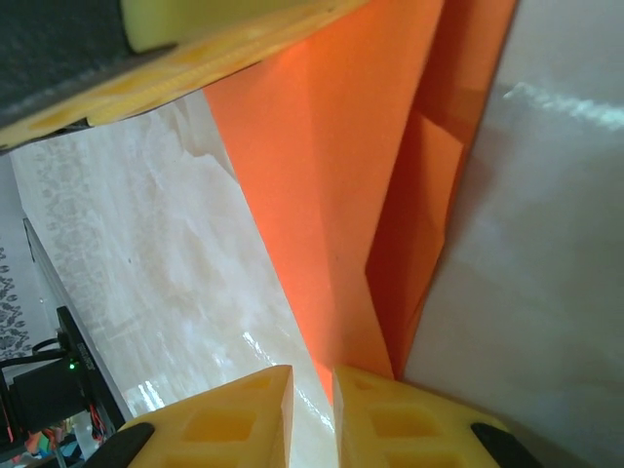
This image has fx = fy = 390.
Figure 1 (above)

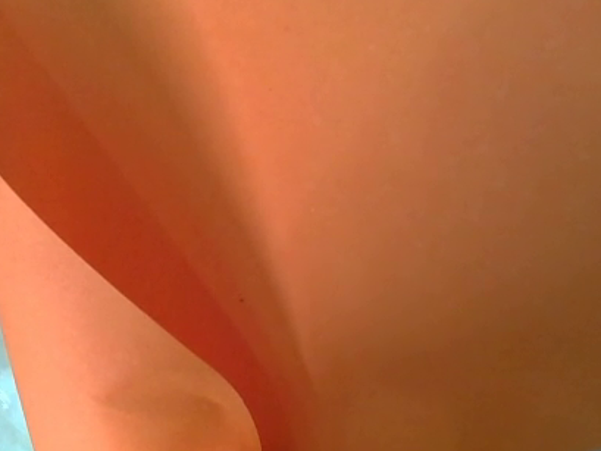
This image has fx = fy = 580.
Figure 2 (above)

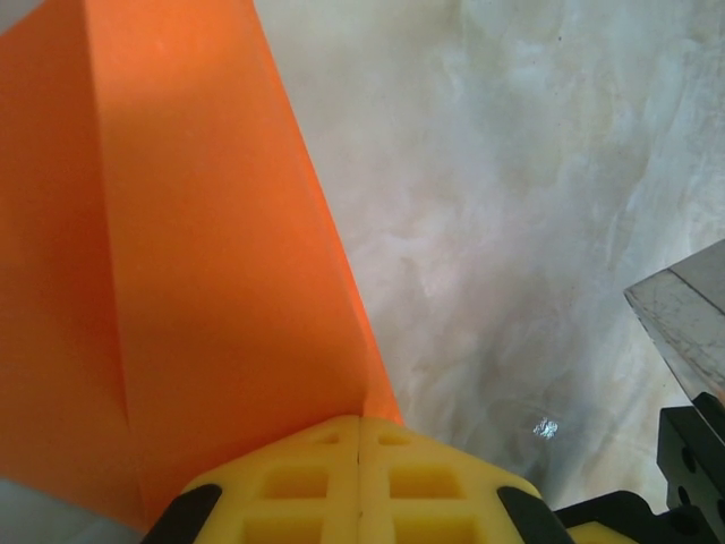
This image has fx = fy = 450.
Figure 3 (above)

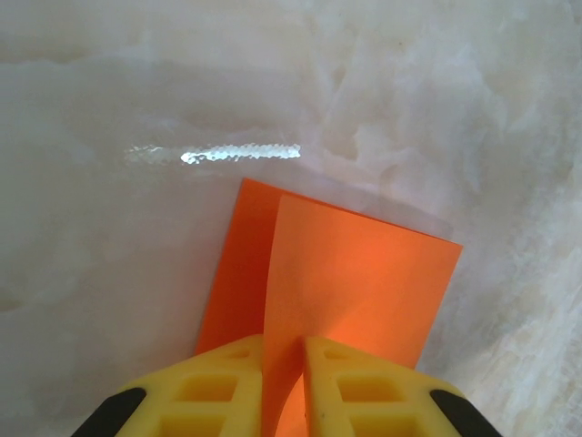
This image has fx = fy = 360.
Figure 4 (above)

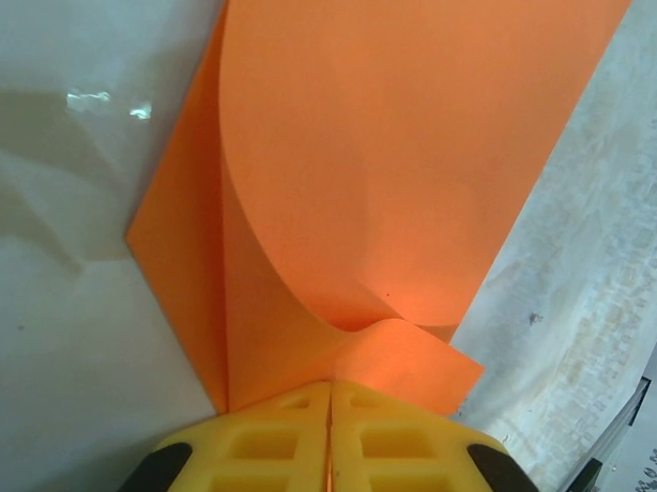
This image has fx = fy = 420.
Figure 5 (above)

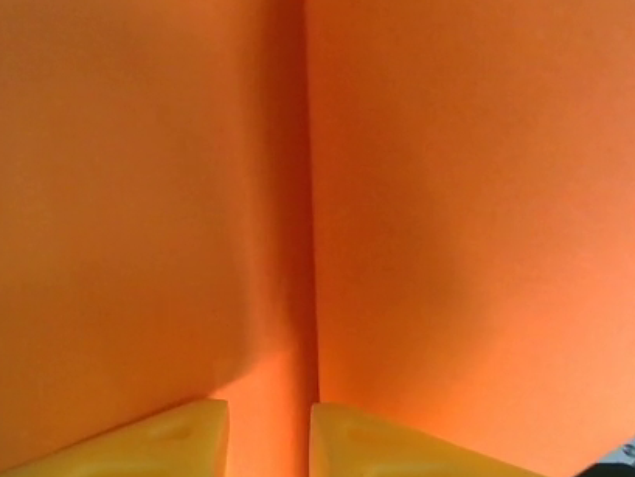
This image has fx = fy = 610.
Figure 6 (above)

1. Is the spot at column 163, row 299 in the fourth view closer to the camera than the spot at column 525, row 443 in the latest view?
yes
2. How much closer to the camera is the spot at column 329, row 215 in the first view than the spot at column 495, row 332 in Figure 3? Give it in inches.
1.5 inches
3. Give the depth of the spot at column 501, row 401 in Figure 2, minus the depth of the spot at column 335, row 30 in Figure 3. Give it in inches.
-0.8 inches
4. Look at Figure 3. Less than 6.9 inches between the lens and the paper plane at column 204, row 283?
yes
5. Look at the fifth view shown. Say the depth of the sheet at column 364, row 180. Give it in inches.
3.1 inches
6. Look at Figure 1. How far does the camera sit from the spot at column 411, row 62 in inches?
2.5 inches
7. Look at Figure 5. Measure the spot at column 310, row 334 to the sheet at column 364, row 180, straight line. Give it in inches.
1.2 inches
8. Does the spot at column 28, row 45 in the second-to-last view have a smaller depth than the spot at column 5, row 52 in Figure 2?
yes
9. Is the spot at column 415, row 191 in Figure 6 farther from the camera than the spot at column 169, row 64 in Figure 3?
yes
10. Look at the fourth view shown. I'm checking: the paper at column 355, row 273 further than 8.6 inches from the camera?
no
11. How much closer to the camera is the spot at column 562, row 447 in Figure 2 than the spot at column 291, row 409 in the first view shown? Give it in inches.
1.1 inches
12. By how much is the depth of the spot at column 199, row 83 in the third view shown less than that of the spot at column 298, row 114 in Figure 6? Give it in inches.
0.9 inches
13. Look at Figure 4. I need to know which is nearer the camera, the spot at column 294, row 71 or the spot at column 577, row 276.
the spot at column 294, row 71
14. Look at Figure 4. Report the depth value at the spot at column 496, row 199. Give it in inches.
6.0 inches
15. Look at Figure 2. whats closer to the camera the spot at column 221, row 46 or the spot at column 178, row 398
the spot at column 221, row 46
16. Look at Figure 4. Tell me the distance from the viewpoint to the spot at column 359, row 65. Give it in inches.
3.8 inches
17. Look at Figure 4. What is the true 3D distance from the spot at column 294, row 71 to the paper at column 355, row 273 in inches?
2.4 inches
